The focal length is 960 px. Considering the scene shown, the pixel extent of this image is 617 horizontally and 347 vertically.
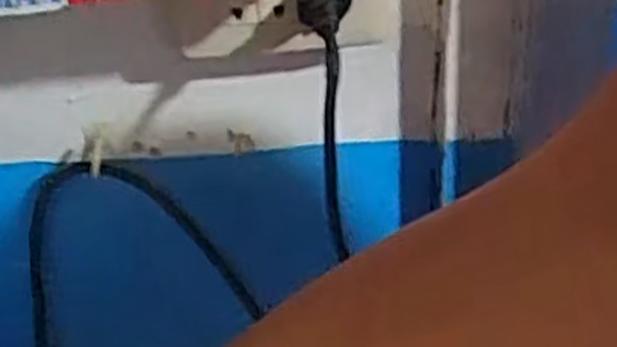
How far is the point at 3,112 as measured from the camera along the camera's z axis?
620 mm

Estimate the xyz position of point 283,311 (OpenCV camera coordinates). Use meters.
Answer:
(-0.011, 0.059, 0.408)

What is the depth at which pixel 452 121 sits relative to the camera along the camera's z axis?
1.996ft

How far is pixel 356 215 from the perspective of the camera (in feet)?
2.184

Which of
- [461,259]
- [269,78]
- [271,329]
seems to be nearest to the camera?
[461,259]

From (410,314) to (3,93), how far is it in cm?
35.5

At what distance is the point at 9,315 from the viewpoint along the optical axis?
0.706 metres

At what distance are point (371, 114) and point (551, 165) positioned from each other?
28.2cm

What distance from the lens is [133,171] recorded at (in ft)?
2.058

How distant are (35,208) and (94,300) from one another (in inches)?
4.10

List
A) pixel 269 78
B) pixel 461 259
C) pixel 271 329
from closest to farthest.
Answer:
1. pixel 461 259
2. pixel 271 329
3. pixel 269 78

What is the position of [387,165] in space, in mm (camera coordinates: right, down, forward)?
(53, -5, 648)

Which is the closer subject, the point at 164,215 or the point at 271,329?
the point at 271,329

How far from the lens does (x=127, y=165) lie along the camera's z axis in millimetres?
626

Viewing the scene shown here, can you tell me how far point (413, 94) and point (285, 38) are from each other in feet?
0.366

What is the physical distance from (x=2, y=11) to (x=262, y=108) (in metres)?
0.217

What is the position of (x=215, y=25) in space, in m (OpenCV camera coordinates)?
(-0.051, -0.081, 0.531)

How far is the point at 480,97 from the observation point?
605mm

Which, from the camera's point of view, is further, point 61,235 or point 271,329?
point 61,235

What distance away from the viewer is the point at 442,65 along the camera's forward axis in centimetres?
60.1

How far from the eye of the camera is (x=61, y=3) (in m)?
0.442

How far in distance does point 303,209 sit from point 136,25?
20.4 centimetres

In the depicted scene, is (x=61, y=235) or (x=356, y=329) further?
(x=61, y=235)
